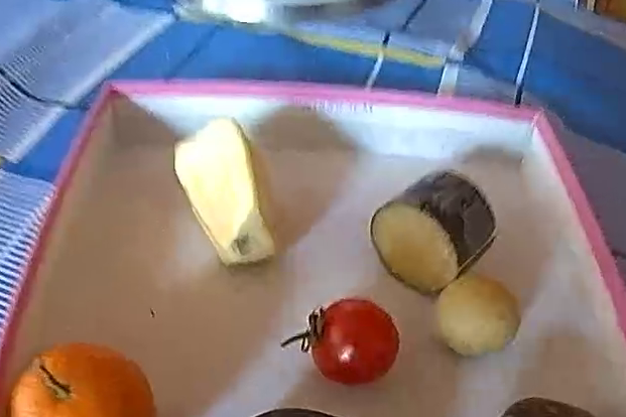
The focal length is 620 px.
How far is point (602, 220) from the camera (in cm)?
25.5
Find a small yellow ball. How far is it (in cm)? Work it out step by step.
Position in the image: (477, 315)
Edge pixels: (445, 345), (506, 288)
Size in the image = √((506 - 445)² + (345 - 288)²) = 83 px
True size ≈ 2.6 cm
Distance from the camera = focal length · true size / size in the image = 620 · 2.6 / 83 = 19.4 cm
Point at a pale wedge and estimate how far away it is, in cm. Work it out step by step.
Position in the image: (225, 189)
Edge pixels: (205, 125), (239, 267)
Size in the image = √((239 - 205)² + (267 - 125)²) = 146 px
True size ≈ 5.2 cm
Distance from the camera = focal length · true size / size in the image = 620 · 5.2 / 146 = 22.1 cm
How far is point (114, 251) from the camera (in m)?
0.21
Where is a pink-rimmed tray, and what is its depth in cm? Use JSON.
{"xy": [557, 268], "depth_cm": 22.3}
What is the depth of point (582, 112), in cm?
30.6
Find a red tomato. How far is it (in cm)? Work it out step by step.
Position in the image: (356, 341)
Edge pixels: (316, 310), (387, 372)
Size in the image = √((387 - 316)² + (372 - 310)²) = 94 px
True size ≈ 2.8 cm
Distance from the camera = focal length · true size / size in the image = 620 · 2.8 / 94 = 18.5 cm
